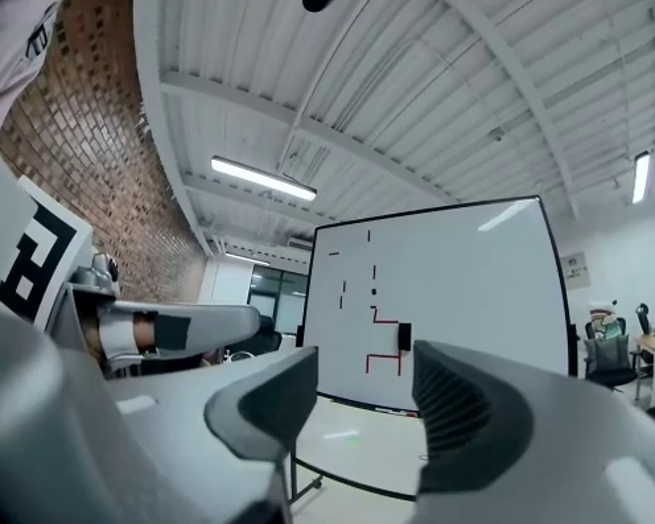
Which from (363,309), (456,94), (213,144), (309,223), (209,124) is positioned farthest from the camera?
(309,223)

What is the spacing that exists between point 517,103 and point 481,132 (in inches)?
17.73

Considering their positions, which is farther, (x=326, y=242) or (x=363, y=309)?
(x=326, y=242)

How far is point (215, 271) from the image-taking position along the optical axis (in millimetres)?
4308

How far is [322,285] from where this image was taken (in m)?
1.06

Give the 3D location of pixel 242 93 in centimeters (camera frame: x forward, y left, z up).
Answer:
(140.0, 82.6, 146.6)

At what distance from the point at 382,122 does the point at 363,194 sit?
47.77 inches

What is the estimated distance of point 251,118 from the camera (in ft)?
5.59

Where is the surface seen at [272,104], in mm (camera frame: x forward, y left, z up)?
(1499, 550, 1394)

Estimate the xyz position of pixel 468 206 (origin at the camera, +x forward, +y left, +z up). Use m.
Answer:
(0.742, -0.634, 0.248)

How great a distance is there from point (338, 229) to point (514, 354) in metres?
1.01

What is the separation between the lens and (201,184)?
2733 mm

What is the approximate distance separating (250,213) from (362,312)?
329.5 cm

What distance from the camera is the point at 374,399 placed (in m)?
0.75

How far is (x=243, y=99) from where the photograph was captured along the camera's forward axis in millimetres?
1405

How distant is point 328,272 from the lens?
106.5cm

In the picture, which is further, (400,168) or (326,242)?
(400,168)

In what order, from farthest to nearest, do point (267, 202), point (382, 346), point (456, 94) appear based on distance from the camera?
point (267, 202) → point (456, 94) → point (382, 346)

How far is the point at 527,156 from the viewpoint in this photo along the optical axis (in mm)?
1360

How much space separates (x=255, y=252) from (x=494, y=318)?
447.8 centimetres

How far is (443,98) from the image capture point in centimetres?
116.6

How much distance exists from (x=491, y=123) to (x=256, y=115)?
219.5 cm

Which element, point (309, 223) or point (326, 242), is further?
point (309, 223)
